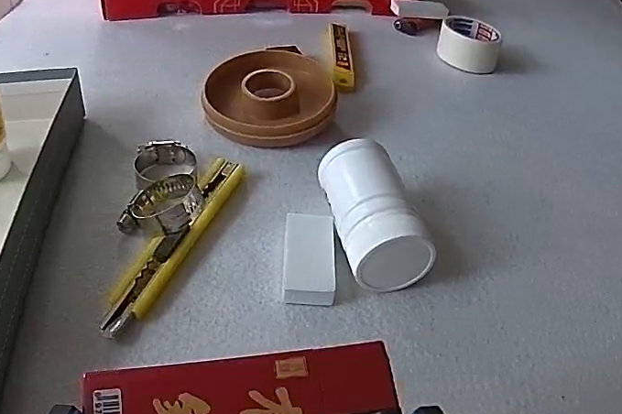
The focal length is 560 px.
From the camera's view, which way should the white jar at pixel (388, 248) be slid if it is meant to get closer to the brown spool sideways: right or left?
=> Left
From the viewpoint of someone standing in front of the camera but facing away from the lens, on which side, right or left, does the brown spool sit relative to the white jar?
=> Left
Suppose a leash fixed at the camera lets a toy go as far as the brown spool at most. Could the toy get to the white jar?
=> Yes
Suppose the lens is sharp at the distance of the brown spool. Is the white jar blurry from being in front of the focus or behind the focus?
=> In front of the focus
